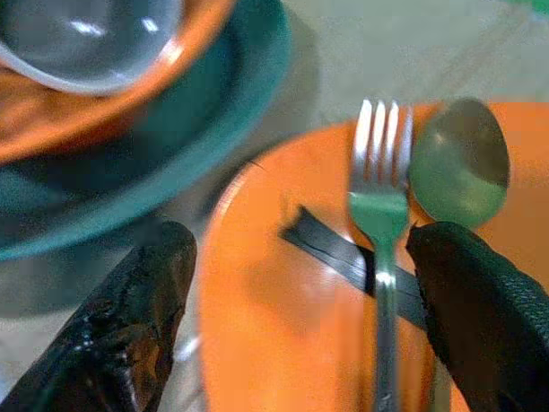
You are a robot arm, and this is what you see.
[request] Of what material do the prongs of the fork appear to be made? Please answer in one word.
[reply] Metal
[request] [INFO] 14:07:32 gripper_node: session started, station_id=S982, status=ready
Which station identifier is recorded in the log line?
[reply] Station S982
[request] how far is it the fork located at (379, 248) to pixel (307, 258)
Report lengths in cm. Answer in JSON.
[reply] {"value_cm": 2.9}
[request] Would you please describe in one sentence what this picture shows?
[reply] The picture shows a fork and a spoon on an orange plate between two dark gripper fingers, with a stack of grey, orange and teal dishes at the upper left.
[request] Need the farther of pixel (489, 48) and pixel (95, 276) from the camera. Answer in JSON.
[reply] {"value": "pixel (489, 48)"}
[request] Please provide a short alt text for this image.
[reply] Dark gripper fingers over an orange plate holding cutlery, beside stacked dishes.
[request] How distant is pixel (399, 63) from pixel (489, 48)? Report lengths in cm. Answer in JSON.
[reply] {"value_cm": 5.5}
